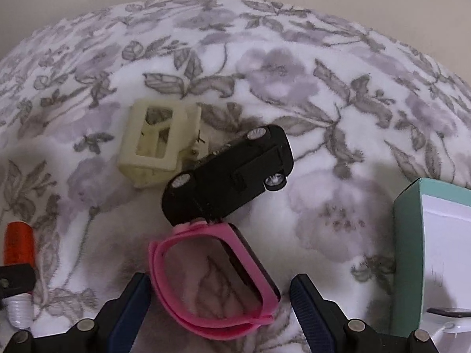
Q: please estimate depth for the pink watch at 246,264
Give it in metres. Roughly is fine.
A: About 0.10m.
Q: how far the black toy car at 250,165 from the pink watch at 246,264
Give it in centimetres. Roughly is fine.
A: About 5cm.
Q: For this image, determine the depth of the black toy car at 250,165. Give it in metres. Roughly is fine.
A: About 0.12m.
